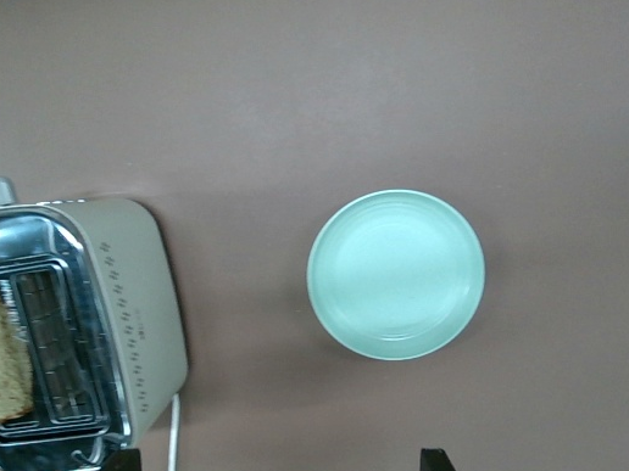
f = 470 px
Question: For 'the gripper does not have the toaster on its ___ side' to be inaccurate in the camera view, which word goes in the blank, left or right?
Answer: Left

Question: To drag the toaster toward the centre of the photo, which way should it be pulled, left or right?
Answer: Right

